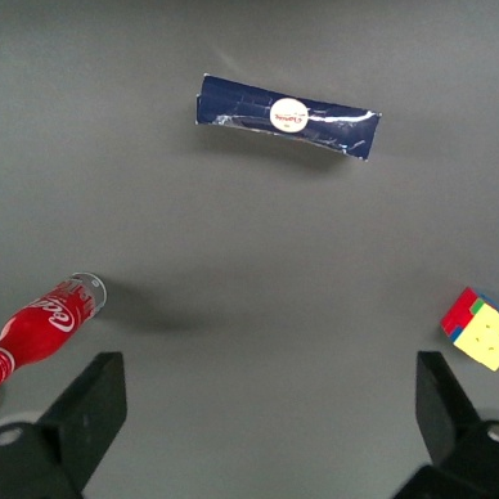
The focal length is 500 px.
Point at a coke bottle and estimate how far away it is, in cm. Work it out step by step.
Location: (43, 326)
Opposite edges: (20, 310), (50, 354)
Size in the image = sqrt((50 - 20)**2 + (354 - 310)**2) = 53 px
Real size ~ 5.1 cm
Distance from the camera = focal length * real size / size in the image = 500 * 5.1 / 53 = 48.1 cm
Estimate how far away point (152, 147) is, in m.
0.551
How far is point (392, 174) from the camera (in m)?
0.556
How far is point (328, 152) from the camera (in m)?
0.553
